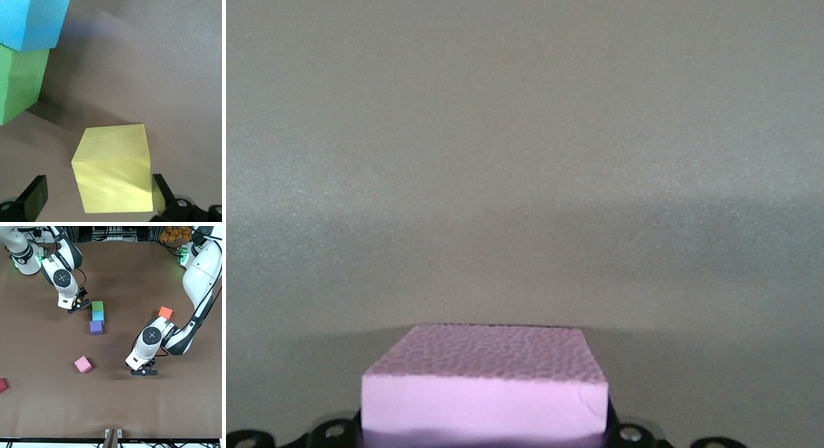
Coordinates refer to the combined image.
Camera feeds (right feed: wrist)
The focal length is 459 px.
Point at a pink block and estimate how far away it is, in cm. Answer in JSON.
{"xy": [485, 384], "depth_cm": 10.8}
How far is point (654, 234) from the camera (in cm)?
17.0
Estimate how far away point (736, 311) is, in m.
0.172
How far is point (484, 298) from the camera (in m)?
0.168
